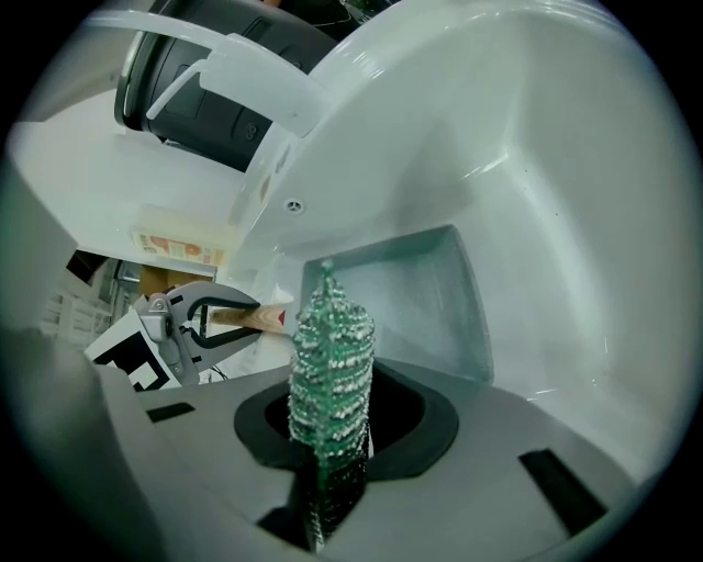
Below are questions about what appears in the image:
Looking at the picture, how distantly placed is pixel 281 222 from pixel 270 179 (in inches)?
2.41

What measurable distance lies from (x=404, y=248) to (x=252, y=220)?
0.755ft

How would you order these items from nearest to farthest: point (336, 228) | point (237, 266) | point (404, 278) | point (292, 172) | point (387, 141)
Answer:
point (387, 141) → point (292, 172) → point (404, 278) → point (336, 228) → point (237, 266)

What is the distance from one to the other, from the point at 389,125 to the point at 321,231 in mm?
164

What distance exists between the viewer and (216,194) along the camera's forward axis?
363mm

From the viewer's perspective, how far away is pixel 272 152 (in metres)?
0.185

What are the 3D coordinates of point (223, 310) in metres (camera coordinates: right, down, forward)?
(-0.189, 0.046, 0.209)

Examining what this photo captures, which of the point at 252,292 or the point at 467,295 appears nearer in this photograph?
the point at 467,295

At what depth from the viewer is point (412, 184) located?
0.539 ft

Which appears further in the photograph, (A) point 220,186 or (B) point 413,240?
(A) point 220,186

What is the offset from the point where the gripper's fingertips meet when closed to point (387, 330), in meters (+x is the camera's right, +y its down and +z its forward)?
(0.050, 0.009, 0.084)

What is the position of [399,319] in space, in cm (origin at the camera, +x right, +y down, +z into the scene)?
(5.6, 4.8, 18.5)

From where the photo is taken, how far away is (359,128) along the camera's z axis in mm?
116

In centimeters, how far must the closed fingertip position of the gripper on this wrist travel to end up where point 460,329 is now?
12.0

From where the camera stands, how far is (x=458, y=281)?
152mm

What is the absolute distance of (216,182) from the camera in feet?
1.227

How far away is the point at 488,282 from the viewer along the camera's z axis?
0.434 ft

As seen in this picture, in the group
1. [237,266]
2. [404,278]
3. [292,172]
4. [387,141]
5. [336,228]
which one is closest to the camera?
[387,141]

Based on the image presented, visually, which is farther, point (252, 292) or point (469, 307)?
point (252, 292)

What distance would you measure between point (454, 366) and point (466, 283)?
0.273 feet

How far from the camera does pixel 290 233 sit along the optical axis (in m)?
0.242

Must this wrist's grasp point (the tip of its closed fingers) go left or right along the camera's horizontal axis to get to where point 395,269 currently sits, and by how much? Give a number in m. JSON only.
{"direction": "right", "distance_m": 0.063}

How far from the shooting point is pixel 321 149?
0.133m

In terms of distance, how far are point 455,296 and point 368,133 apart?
17.6 cm

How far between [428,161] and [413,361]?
210 millimetres

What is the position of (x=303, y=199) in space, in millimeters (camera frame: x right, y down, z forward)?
(-57, -97, 187)

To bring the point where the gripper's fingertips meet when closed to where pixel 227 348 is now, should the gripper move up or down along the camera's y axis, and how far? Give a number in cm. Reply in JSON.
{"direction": "down", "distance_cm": 3.3}
